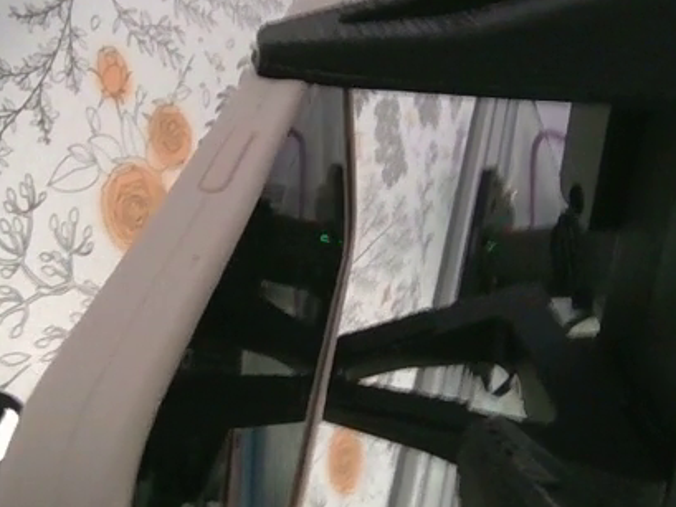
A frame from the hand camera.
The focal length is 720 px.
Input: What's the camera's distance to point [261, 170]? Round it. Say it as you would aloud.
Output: Ten centimetres
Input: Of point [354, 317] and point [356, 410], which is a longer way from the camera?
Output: Point [354, 317]
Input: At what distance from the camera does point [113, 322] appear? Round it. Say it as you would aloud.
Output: Seven centimetres
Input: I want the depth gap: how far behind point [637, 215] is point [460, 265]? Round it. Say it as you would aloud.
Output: Forty-four centimetres
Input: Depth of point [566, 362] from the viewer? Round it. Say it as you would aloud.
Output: Eighteen centimetres
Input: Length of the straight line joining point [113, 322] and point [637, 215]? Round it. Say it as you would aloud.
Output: Thirteen centimetres
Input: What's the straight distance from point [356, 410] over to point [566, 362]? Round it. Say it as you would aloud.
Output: Five centimetres
